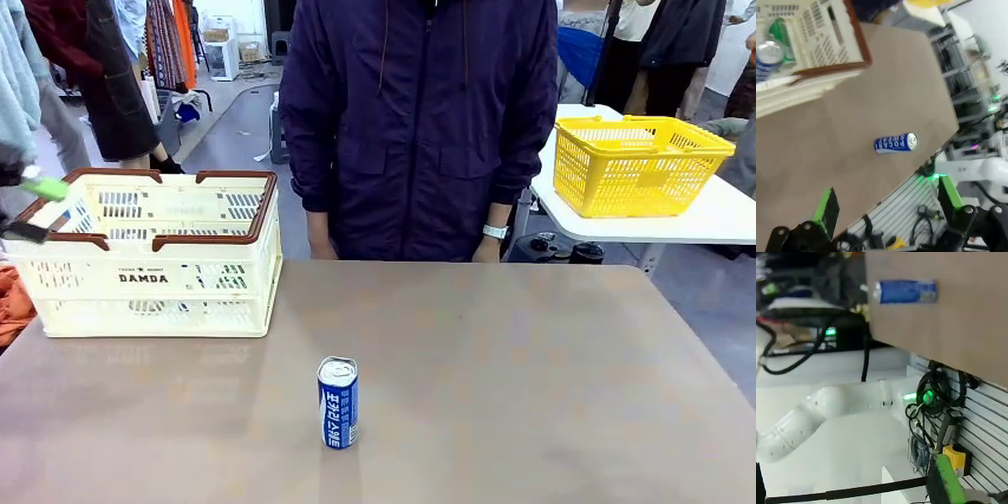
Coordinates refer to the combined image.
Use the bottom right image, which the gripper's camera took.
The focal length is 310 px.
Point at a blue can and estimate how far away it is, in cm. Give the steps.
Pixel: (906, 291)
Endpoints: (906, 280), (906, 303)
Size in the image = 303 − 280 = 23 px
Actual size ≈ 4.8 cm
Depth = focal length × actual size / size in the image = 310 × 4.8 / 23 = 64.7 cm
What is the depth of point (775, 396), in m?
1.808
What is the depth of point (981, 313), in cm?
47.6
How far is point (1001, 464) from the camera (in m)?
0.609
